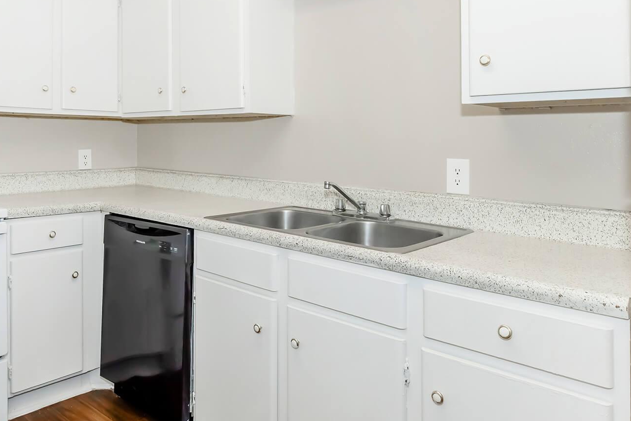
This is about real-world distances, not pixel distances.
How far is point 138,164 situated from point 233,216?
57.2 inches

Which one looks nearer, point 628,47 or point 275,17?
point 628,47

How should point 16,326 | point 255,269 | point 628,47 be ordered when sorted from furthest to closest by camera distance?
point 16,326, point 255,269, point 628,47

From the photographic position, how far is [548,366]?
1399mm

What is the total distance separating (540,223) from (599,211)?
0.58 ft

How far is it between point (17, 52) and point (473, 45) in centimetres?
210

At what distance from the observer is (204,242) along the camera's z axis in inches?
83.8

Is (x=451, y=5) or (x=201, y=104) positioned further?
(x=201, y=104)

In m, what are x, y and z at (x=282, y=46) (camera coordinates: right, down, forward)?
(-0.16, -0.78, 2.55)

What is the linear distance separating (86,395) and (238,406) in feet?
3.30

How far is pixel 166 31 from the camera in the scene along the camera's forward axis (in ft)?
8.76

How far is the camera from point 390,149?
2316 mm

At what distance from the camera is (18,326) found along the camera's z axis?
2.34m

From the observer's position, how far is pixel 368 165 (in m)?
2.39

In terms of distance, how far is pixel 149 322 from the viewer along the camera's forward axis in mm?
2357

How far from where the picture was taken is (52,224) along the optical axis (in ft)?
7.90

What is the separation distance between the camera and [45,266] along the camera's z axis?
2.40 meters

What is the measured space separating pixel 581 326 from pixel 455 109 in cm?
100

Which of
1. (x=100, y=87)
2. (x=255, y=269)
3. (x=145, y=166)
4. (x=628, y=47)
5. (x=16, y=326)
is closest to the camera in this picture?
(x=628, y=47)

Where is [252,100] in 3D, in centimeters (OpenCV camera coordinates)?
(-29, -50, 243)

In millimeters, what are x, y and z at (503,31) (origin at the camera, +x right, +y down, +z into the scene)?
(545, -534, 1676)

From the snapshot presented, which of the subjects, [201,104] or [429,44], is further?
[201,104]

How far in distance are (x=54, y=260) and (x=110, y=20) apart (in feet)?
4.48
